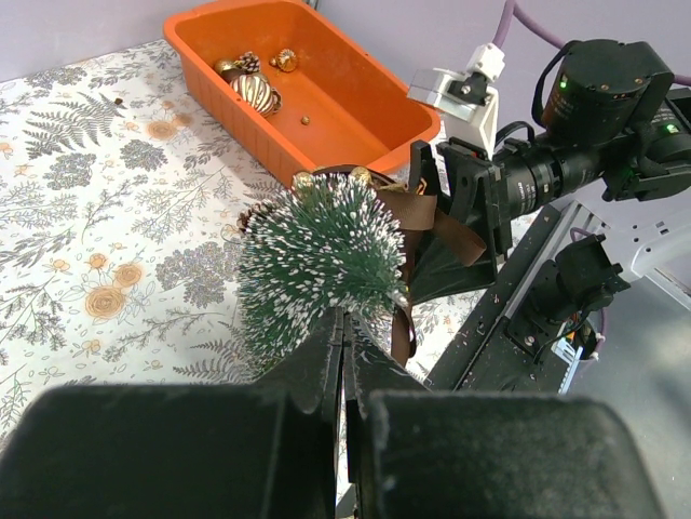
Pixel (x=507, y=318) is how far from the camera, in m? Somewhere near 0.635 m.
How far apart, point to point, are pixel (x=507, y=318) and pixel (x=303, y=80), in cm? Roughly 55.6 cm.
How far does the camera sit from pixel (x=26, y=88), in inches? 23.3 in or so.
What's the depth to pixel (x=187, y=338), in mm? About 477 mm from the camera.
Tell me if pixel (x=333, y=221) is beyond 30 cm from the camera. No
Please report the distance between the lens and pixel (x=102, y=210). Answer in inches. 20.8 in or so.
